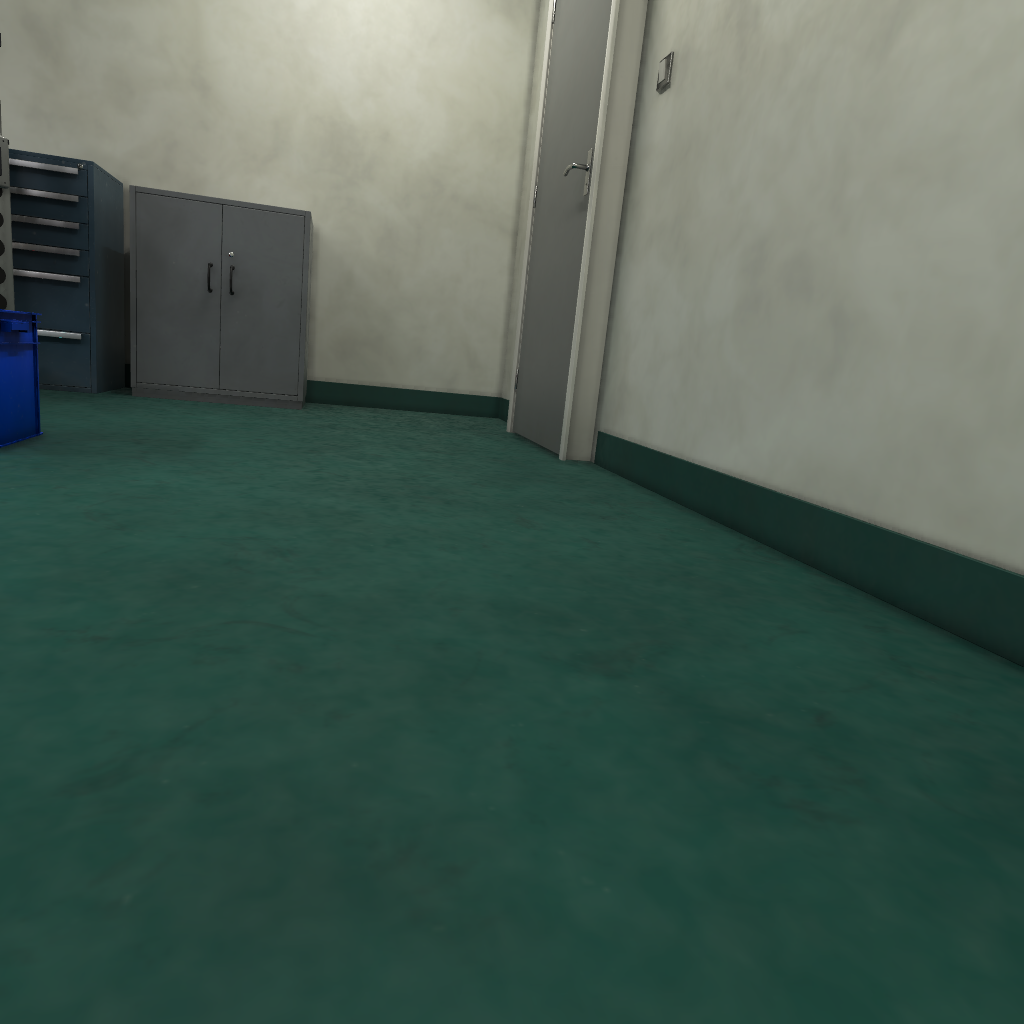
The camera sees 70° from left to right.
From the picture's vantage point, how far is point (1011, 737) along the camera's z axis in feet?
2.548

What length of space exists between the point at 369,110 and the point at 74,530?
3.240 metres

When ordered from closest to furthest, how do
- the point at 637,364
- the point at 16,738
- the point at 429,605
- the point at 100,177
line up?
the point at 16,738
the point at 429,605
the point at 637,364
the point at 100,177

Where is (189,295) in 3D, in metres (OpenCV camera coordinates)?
(-1.447, -0.971, 3.252)

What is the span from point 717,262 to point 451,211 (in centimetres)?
237.8

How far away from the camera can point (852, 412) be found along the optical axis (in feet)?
4.449

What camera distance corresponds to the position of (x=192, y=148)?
11.568 feet

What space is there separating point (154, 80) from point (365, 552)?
338.1cm

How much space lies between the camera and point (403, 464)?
2.170m

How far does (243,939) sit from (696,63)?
2305 millimetres

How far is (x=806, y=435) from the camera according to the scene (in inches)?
58.40

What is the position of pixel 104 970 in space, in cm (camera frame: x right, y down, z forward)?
(-21.8, 24.5, 38.8)

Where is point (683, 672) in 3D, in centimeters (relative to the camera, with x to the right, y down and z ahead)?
(20.3, 19.0, 85.8)

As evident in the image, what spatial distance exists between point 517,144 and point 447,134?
0.377 metres

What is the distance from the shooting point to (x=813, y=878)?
0.519m

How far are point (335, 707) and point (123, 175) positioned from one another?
373.4cm

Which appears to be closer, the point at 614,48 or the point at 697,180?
the point at 697,180

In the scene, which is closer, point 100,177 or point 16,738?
point 16,738

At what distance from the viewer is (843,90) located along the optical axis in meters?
1.425

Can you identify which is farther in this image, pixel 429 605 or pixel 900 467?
pixel 900 467

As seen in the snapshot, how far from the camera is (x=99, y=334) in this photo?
3240 millimetres

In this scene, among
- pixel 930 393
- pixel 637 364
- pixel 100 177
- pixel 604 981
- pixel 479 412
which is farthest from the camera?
pixel 479 412

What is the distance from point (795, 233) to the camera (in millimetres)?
1552
